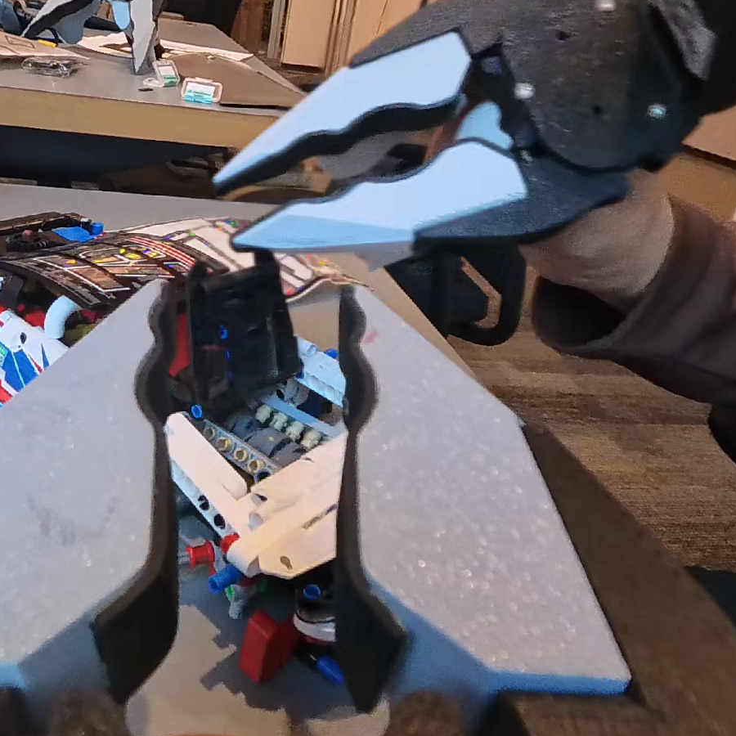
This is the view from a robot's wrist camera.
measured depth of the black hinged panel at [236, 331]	23.0 cm.
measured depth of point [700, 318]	32.8 cm.
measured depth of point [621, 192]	23.7 cm.
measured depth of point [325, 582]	18.5 cm.
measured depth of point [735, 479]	172.0 cm.
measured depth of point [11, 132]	52.7 cm.
